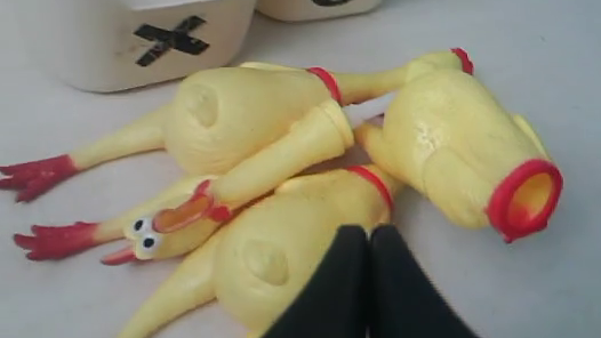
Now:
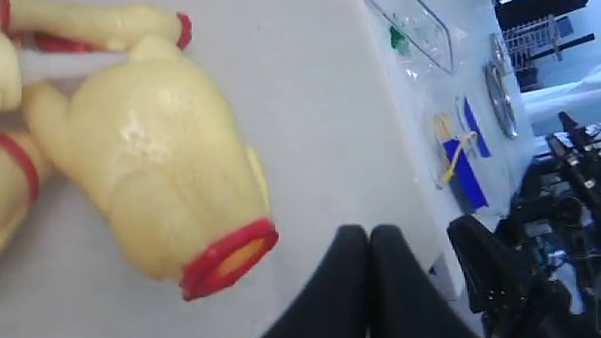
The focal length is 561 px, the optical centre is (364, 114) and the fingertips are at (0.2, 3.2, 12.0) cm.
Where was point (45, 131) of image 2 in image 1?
[376, 155]
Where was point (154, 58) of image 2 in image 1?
[418, 75]
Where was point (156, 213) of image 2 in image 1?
[452, 178]
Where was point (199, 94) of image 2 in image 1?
[456, 85]
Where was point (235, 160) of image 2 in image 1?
[497, 121]
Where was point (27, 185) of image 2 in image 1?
[381, 194]
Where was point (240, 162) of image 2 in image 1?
[503, 122]
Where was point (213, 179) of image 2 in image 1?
[482, 140]
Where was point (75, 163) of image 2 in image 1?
[397, 166]
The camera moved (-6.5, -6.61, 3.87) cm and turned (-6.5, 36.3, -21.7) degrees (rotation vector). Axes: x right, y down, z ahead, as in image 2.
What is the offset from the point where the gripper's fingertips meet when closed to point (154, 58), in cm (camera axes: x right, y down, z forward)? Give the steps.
Match in image 1: (418, 75)
Lens distortion: small
With the camera's turn undone = (418, 75) rotated by (6.5, -36.3, 21.7) degrees = (65, -50)
Parallax in y = -50 - 58 = -108 px
Pixels from centre = -50 - 114 = -164 px
Depth = (focal length * move down - pixels from centre * move ahead) / parallax = (561 * (-6.61) - (-164) * 3.87) / (-108) = (-3708.21 - (-634.68)) / (-108) = -3073.53 / (-108) = 28.5 cm
Right of the camera = (x - centre x) * depth / focal length = (154 - 364) * 28.5 / 561 = -10.7 cm
Down from the camera = (y - centre y) * depth / focal length = (58 - 114) * 28.5 / 561 = -2.8 cm
Offset = (right, down, depth) - fingertips = (-10.7, -2.8, 28.5) - (0.2, 3.2, 12.0) = (-10.9, -6.0, 16.5) cm
Between the fingers? no
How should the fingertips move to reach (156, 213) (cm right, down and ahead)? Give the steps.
Match in image 1: (452, 178)
Lens distortion: small
With the camera's turn undone = (452, 178) rotated by (6.5, -36.3, 21.7) degrees = (61, 74)
Parallax in y = 74 - 213 = -139 px
Pixels from centre = 74 - 114 = -40 px
Depth = (focal length * move down - pixels from centre * move ahead) / parallax = (561 * (-6.61) - (-40) * 3.87) / (-139) = (-3708.21 - (-154.8)) / (-139) = -3553.41 / (-139) = 25.6 cm
Right of the camera = (x - centre x) * depth / focal length = (156 - 364) * 25.6 / 561 = -9.5 cm
Down from the camera = (y - centre y) * depth / focal length = (213 - 114) * 25.6 / 561 = 4.5 cm
Offset = (right, down, depth) - fingertips = (-9.5, 4.5, 25.6) - (0.2, 3.2, 12.0) = (-9.7, 1.3, 13.6) cm
Between the fingers? no
